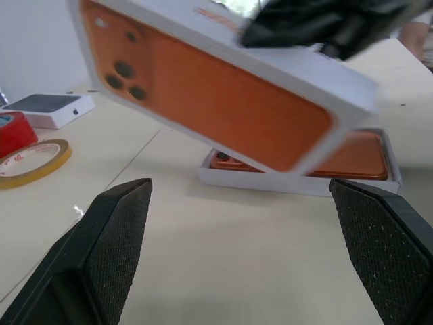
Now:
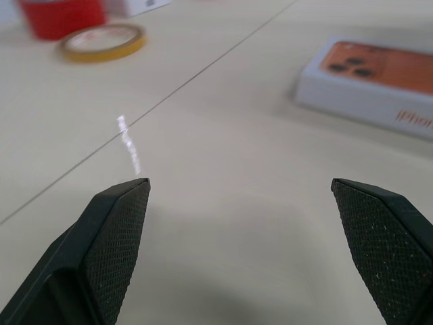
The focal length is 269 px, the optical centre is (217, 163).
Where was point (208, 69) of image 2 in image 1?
[126, 169]
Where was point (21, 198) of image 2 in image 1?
out of view
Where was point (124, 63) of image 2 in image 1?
[51, 179]
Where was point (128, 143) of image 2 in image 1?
hidden
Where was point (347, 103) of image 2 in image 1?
[239, 177]
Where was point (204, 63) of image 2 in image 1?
[123, 163]
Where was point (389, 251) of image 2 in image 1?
on the gripper
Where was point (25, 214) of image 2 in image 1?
out of view
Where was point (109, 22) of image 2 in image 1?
[38, 138]
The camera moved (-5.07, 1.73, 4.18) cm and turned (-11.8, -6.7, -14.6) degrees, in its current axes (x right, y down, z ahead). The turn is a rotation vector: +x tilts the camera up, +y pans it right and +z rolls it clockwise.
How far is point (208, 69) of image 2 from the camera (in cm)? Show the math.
In image 1: (126, 169)
Lens distortion: small
With the camera's turn undone = (126, 169) rotated by (11.8, 6.7, 14.6) degrees = (166, 95)
Parallax in x = 166 - 208 = -42 px
Pixels from centre = 166 - 217 = -51 px
Depth = (focal length × move right - pixels from centre × move ahead) / parallax = (269 × (-5.07) - (-51) × 4.18) / (-42) = (-1363.83 - (-213.18)) / (-42) = -1150.65 / (-42) = 27.4 cm
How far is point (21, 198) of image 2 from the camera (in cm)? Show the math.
In image 1: out of view, so can't triangulate
Depth by eye ≈ 16.6 cm
